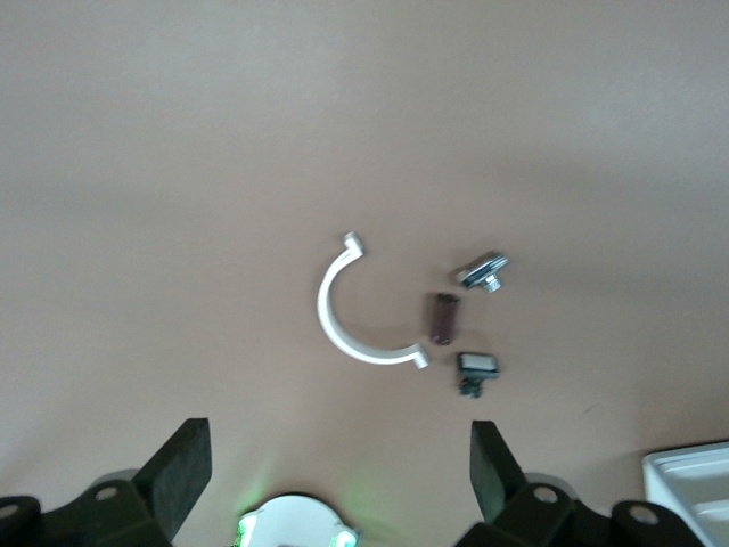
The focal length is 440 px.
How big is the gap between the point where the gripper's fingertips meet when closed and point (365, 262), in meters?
0.399

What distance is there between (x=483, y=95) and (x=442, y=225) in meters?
0.149

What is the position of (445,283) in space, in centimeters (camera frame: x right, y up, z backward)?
(9.8, -0.6, -55.6)

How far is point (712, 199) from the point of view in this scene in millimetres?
498

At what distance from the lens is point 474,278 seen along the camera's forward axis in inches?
20.93

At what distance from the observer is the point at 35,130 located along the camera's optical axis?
52.3 centimetres

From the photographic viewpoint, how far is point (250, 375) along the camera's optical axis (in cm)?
62.8

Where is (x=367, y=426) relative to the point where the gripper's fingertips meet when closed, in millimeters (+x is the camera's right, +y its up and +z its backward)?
(9, -155, -481)

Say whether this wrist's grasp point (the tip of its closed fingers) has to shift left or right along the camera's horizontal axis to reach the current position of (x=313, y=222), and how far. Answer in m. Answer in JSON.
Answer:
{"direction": "left", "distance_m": 0.056}

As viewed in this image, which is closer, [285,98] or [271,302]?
[285,98]

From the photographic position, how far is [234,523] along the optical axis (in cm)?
73.8

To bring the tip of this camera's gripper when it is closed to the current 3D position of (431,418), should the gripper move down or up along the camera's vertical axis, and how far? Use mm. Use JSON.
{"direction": "down", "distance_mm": 139}

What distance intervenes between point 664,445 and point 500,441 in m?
0.647

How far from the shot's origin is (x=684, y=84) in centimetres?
45.8

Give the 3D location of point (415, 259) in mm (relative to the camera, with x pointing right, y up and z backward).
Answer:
(58, 24, -548)

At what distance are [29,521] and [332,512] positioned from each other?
26.92 inches

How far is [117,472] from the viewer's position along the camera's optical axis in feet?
2.324

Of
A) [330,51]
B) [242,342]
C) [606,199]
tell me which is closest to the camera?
[330,51]

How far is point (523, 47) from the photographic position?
45.6 cm

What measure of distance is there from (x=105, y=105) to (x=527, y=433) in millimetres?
692

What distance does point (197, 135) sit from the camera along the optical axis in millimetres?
512

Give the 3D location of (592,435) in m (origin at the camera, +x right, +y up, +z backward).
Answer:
(0.320, -0.224, -0.624)

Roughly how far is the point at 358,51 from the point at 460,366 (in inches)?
15.53

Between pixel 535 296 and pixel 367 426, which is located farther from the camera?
pixel 367 426

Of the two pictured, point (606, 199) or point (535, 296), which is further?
point (535, 296)

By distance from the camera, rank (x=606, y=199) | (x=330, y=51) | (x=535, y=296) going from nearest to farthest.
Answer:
(x=330, y=51), (x=606, y=199), (x=535, y=296)

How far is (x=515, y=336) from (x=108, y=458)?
2.164 feet
